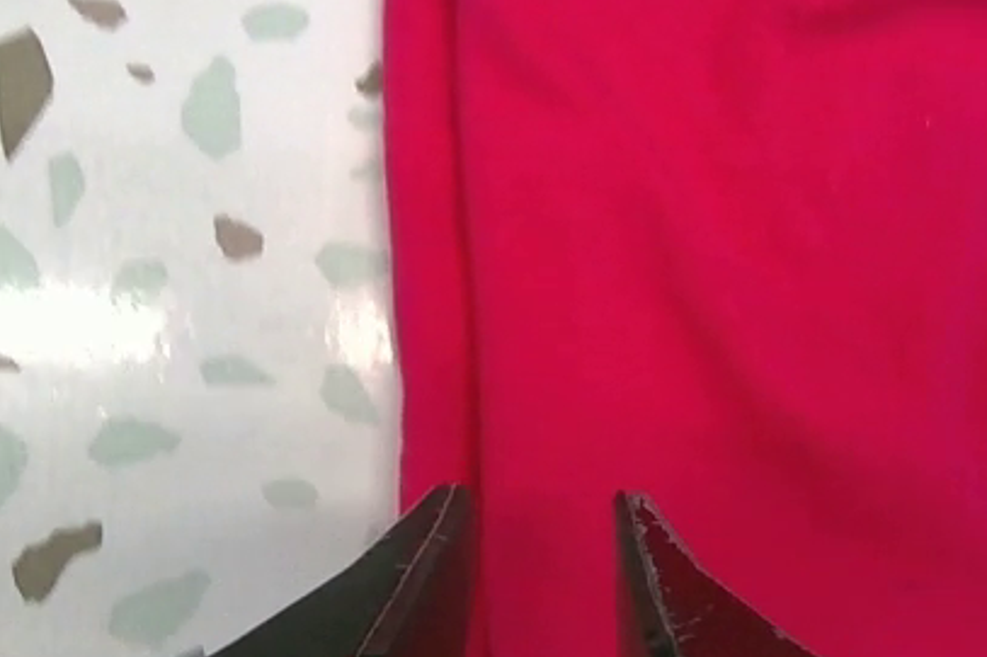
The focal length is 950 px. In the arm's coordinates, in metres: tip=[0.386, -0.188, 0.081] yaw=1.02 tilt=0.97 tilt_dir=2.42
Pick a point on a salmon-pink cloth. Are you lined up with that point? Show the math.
Salmon-pink cloth: pixel (801, 76)
Spot straight below the gripper: (488, 493)
Offset right in the picture ≈ 0.077 m
Offset up in the picture ≈ 0.101 m
Picture right, in the arm's axes = (cos(yaw), sin(yaw)) = (cos(1.02), sin(1.02)) = (0.523, 0.852)
Picture up, in the arm's axes = (-sin(yaw), cos(yaw)) = (-0.852, 0.523)
Move = offset right × picture right + offset up × picture up = 0.077 × (0.523, 0.852) + 0.101 × (-0.852, 0.523) = (-0.046, 0.118) m
Goal = tip + move = (0.386, -0.188) + (-0.046, 0.118) = (0.340, -0.070) m
Distance to move = √((-0.046)² + 0.118²) = 0.127 m
Lined up (within 0.02 m)? 0.127 ≥ 0.02, so no
